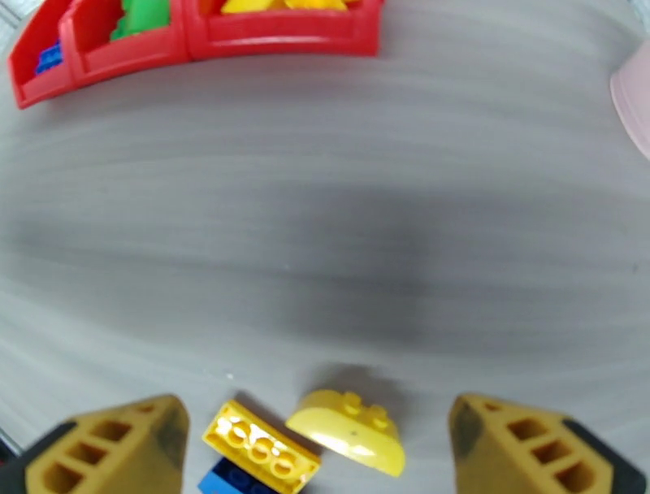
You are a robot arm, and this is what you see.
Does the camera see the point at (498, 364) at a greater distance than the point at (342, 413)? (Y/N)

Y

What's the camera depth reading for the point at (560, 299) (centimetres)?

Around 16.5 centimeters

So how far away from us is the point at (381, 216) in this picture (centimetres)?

Around 18.4 centimeters

